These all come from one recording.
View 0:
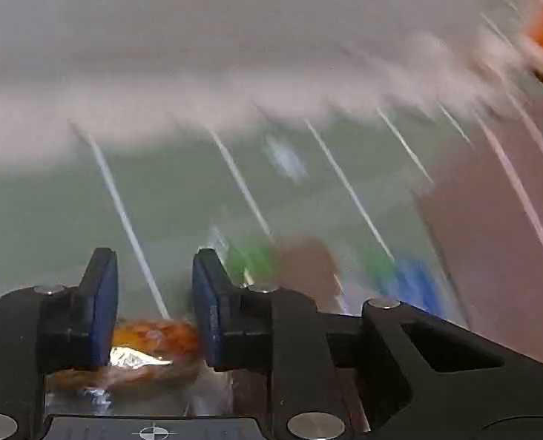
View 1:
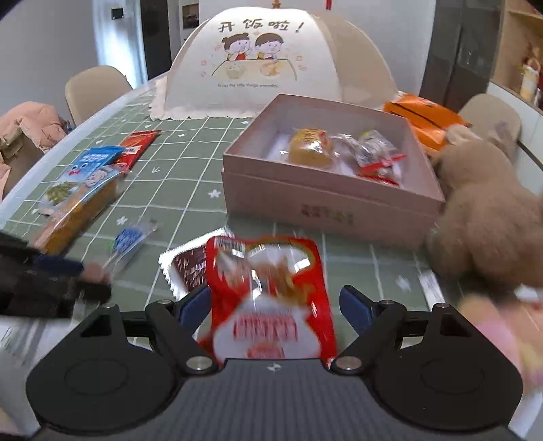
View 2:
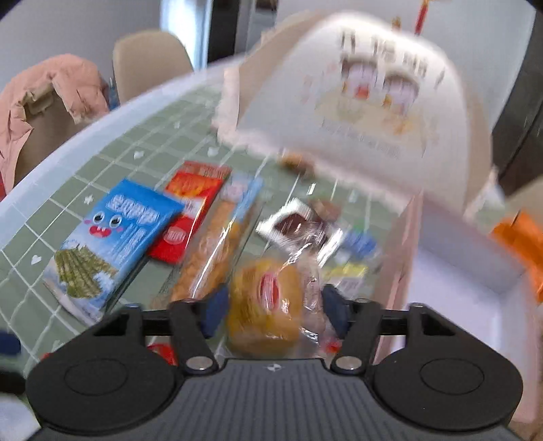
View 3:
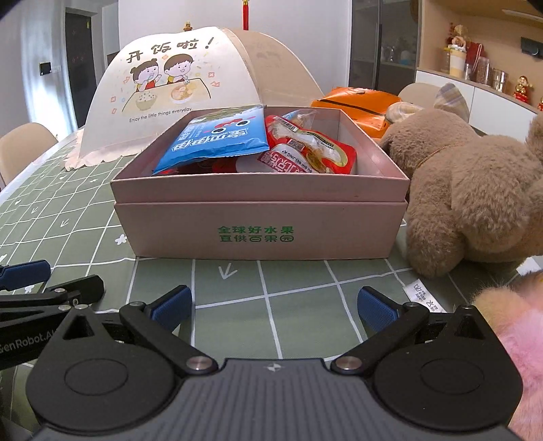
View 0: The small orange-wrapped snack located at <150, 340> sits one hundred thirty-three millimetres from the camera.
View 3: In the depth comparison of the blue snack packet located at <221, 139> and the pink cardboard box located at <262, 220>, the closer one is the pink cardboard box.
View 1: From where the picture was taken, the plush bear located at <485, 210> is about one hundred forty-six millimetres away.
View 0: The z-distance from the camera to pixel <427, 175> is two hundred fifty-four millimetres.
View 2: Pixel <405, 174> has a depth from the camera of three hundred two millimetres.
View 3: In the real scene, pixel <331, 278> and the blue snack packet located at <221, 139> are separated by one hundred thirty-two millimetres, point to point.
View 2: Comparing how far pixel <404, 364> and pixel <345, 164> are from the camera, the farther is pixel <345, 164>.
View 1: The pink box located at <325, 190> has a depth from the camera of two hundred five millimetres.
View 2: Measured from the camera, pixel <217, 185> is two hundred sixty-seven millimetres away.
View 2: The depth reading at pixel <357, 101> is two hundred ninety-nine millimetres.
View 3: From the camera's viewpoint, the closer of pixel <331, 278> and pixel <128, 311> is pixel <128, 311>.
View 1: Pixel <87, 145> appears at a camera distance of three hundred seventy-eight millimetres.
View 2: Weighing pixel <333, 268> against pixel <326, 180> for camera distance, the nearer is pixel <333, 268>.
